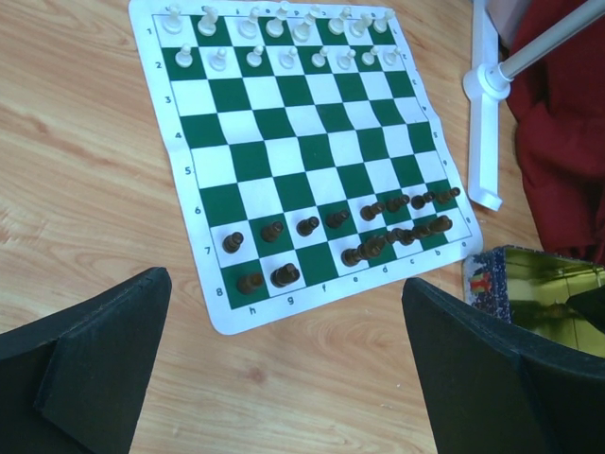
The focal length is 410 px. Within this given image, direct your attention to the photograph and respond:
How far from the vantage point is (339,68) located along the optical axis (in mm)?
472

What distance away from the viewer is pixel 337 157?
1.428 feet

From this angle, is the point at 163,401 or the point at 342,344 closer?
the point at 163,401

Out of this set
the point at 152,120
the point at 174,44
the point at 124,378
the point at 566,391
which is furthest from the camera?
the point at 174,44

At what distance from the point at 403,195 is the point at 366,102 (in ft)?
0.407

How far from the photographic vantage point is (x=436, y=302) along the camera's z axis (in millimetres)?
117

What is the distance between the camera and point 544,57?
0.537 meters

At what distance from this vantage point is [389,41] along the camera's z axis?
520 mm

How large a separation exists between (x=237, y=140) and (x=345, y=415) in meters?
0.273

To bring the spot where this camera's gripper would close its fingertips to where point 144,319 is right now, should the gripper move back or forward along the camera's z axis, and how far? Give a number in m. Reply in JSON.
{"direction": "back", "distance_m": 0.026}

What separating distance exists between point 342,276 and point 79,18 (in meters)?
0.341

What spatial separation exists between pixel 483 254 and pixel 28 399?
0.450m

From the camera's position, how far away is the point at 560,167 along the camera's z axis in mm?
511

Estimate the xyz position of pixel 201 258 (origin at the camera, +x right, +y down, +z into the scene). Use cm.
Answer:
(-8.7, 2.7, 34.7)

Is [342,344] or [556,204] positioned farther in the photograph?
[556,204]

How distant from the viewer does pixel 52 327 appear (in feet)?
0.285

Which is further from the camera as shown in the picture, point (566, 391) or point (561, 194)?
point (561, 194)

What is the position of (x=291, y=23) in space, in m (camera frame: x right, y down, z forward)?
(-0.013, -0.230, 0.461)

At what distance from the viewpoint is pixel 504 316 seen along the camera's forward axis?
41.3cm

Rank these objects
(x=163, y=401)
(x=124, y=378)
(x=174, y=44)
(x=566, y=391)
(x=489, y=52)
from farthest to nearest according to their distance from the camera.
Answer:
(x=489, y=52) → (x=174, y=44) → (x=163, y=401) → (x=124, y=378) → (x=566, y=391)

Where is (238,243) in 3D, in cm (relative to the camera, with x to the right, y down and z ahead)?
(-5.4, 1.4, 34.2)

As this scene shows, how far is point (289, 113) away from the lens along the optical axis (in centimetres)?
42.5

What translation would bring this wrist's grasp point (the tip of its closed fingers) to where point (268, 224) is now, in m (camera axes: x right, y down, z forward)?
(-0.023, -0.022, 0.213)

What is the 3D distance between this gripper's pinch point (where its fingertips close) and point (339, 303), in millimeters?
252

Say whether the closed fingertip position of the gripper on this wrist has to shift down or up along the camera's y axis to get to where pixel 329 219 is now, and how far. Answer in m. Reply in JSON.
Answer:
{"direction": "up", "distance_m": 0.027}

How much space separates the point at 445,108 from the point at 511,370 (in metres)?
0.509

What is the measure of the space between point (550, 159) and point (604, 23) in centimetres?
15.3
